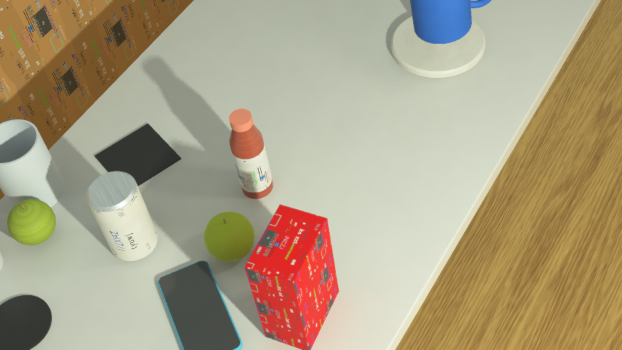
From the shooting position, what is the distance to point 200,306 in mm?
1152

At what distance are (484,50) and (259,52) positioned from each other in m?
0.36

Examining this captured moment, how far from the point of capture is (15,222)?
121.5 cm

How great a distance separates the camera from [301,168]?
1.29 meters

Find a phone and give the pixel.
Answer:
(198, 309)

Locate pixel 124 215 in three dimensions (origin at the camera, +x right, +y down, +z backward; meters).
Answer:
(-0.239, 0.052, -1.142)

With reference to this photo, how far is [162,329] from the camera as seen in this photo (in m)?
1.15

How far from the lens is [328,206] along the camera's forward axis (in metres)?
1.24

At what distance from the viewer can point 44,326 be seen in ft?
3.82

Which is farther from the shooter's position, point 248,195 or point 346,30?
point 346,30

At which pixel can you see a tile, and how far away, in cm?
(139, 155), 133.9 cm

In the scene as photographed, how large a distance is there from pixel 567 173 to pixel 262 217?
1.33 meters

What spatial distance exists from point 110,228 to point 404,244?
0.39 meters

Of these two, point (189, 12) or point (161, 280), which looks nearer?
point (161, 280)

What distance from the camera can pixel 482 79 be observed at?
1.36m

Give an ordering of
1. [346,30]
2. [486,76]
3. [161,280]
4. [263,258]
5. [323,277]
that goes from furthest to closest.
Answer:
1. [346,30]
2. [486,76]
3. [161,280]
4. [323,277]
5. [263,258]

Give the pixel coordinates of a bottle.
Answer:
(249, 155)

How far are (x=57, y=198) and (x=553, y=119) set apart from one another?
5.165ft

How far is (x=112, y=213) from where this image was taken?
1131mm

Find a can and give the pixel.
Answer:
(122, 215)

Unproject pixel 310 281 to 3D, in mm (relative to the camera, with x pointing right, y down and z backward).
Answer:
(0, 124, -1033)
